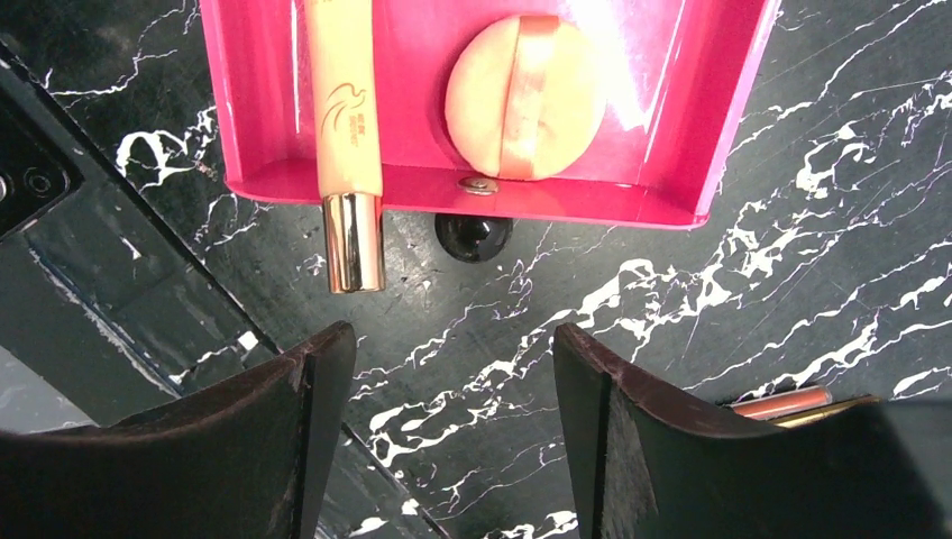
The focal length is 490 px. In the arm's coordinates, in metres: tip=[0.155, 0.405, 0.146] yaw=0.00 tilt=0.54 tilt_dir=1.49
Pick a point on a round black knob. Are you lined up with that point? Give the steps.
Round black knob: pixel (474, 236)
Where the gripper would land: (448, 229)
Gap right in the image ≈ 0.010 m
Gap up in the image ≈ 0.019 m
Image right, in the arm's axes = (cos(yaw), sin(yaw)) = (cos(0.00), sin(0.00)) = (1.000, 0.000)
Image up, in the arm's axes = (-sin(yaw), cos(yaw)) = (0.000, 1.000)
Move = gap right × image right + gap up × image up = 0.010 × (1.000, 0.000) + 0.019 × (0.000, 1.000) = (0.010, 0.019) m
Target = tip + move = (0.155, 0.405) + (0.010, 0.019) = (0.165, 0.424) m
Length of the move = √(0.010² + 0.019²) = 0.021 m
Lined up (within 0.02 m)? 0.021 ≥ 0.02, so no
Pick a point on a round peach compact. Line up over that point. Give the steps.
Round peach compact: pixel (527, 81)
Where the gripper would land: (448, 229)
Gap right in the image ≈ 0.028 m
Gap up in the image ≈ 0.073 m
Image right, in the arm's axes = (cos(yaw), sin(yaw)) = (cos(0.00), sin(0.00)) = (1.000, 0.000)
Image up, in the arm's axes = (-sin(yaw), cos(yaw)) = (0.000, 1.000)
Move = gap right × image right + gap up × image up = 0.028 × (1.000, 0.000) + 0.073 × (0.000, 1.000) = (0.028, 0.073) m
Target = tip + move = (0.155, 0.405) + (0.028, 0.073) = (0.183, 0.478) m
Length of the move = √(0.028² + 0.073²) = 0.078 m
Lined up to begin with (within 0.02 m)? 0.078 ≥ 0.02, so no
